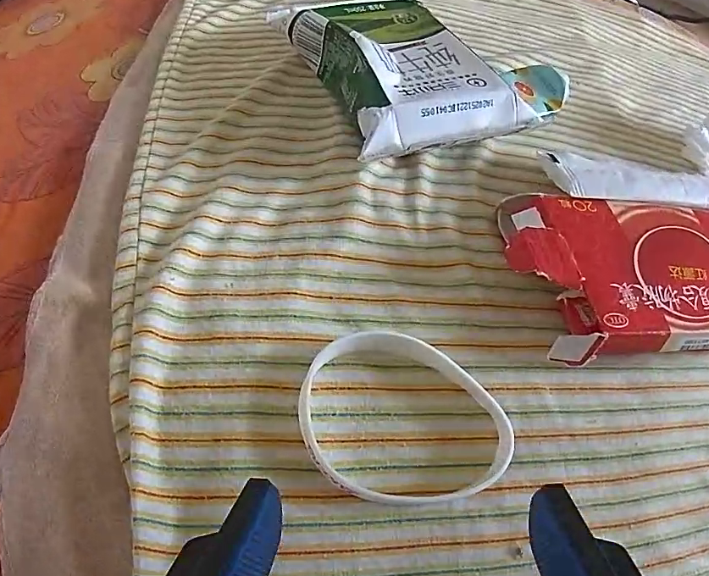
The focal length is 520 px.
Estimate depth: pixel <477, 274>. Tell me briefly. Pixel <477, 274> has a depth from the camera of 0.21 m.
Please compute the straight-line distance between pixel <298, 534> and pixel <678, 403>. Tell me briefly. The distance of pixel <298, 534> from pixel <678, 403> is about 0.16 m.
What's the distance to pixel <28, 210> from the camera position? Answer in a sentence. As far as I can tell, pixel <28, 210> is 0.22 m from the camera.
